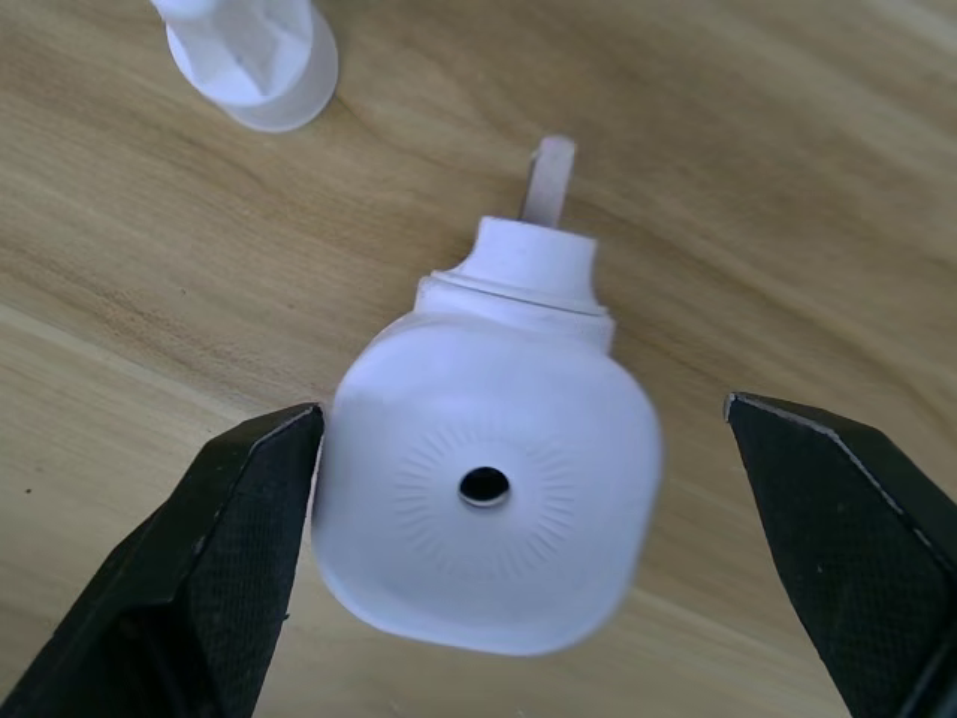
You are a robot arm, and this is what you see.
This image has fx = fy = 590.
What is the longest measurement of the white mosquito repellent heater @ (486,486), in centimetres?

~8 cm

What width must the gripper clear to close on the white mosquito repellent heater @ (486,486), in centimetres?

~5 cm

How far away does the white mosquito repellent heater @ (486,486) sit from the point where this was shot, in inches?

~4 in

